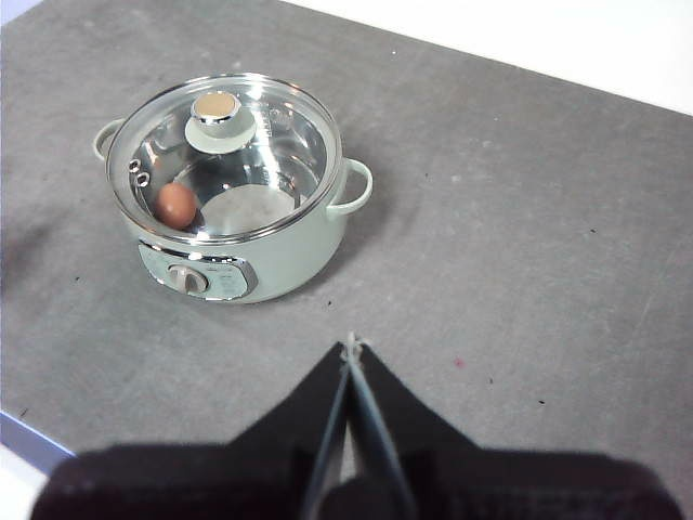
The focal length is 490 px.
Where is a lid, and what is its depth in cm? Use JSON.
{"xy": [200, 184], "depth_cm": 58.8}
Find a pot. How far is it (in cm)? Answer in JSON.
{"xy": [227, 168], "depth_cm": 59.4}
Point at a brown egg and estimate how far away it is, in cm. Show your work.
Position in the image: (174, 208)
Opposite edges: (156, 199), (195, 212)
Size in pixels = sqrt((195 - 156)^2 + (212 - 199)^2) = 41 px
Actual size ≈ 4.4 cm
Depth = focal length * actual size / size in pixels = 490 * 4.4 / 41 = 52.6 cm
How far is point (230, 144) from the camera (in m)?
0.463
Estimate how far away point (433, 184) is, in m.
0.651
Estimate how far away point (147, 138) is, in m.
0.522
